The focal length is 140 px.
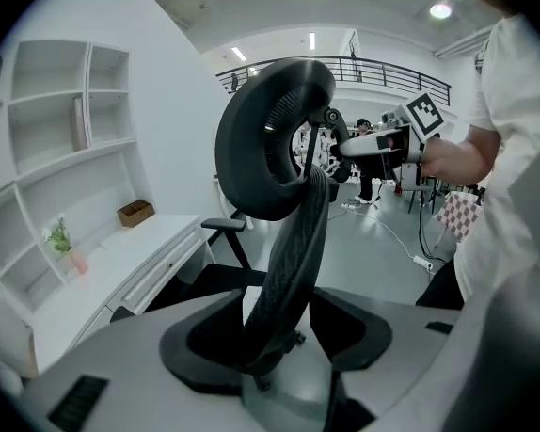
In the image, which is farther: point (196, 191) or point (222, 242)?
point (222, 242)

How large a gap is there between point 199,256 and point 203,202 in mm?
870

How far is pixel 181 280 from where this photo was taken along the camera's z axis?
1236 mm

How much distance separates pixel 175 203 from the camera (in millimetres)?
1154

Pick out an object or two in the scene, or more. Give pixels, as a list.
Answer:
- backrest (290, 248)

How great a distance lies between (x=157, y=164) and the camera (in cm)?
87.1

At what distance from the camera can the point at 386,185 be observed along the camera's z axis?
3.39 meters

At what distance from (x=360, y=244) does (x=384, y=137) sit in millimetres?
1723

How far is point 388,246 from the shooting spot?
1.42 meters

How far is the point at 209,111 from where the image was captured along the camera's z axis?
1.52 m

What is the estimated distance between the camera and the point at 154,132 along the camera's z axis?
0.79 m

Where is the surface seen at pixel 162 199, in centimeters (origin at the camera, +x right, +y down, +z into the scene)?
(-84.6, -13.3, 96.0)

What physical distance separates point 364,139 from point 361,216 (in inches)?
93.76

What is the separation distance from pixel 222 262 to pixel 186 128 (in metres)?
1.48

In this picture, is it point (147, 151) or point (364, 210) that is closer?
point (147, 151)

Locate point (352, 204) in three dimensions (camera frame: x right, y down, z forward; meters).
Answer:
(1.613, -0.222, 2.544)

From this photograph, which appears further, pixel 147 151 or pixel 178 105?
pixel 178 105

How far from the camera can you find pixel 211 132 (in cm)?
164.6
